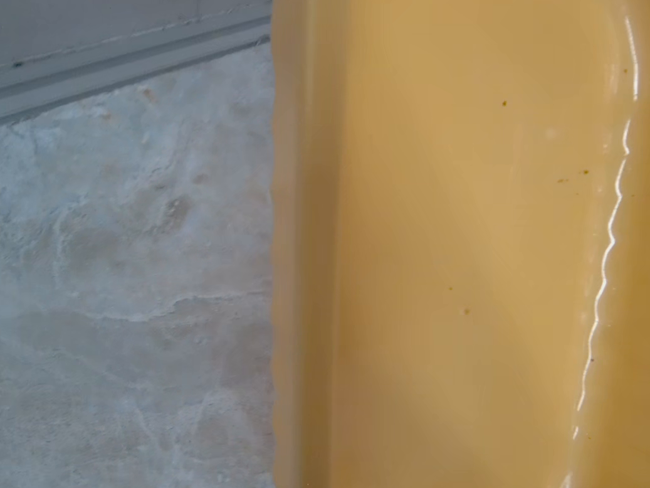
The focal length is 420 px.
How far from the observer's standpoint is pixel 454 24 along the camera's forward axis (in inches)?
5.57

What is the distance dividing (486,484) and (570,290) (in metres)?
0.081

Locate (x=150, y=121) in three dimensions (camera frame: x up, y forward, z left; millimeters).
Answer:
(64, 243, 100)

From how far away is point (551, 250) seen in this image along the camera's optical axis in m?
0.165

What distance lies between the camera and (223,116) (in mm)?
261

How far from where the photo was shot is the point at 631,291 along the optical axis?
0.168m

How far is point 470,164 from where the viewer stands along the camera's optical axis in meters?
0.148

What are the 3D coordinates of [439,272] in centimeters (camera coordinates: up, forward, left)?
(-1.0, 14.8, -4.0)

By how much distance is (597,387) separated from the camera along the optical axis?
0.176 meters

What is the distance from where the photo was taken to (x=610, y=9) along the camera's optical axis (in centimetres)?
15.7

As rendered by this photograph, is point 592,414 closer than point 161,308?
Yes

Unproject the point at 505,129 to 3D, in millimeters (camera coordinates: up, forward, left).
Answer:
(37, 151, -63)

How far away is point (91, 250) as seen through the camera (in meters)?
0.206

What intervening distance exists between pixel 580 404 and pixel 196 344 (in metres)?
0.178

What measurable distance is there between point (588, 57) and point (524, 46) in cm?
2.8

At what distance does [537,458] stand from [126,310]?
196mm

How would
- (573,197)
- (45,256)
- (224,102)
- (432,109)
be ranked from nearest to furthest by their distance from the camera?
(432,109) < (573,197) < (45,256) < (224,102)

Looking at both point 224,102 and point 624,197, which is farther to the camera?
point 224,102

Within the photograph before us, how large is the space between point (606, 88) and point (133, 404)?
0.755 ft

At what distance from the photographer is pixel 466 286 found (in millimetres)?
152

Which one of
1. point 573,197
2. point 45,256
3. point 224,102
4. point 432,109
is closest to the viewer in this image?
point 432,109

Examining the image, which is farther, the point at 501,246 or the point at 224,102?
the point at 224,102

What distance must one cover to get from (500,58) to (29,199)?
0.213 metres
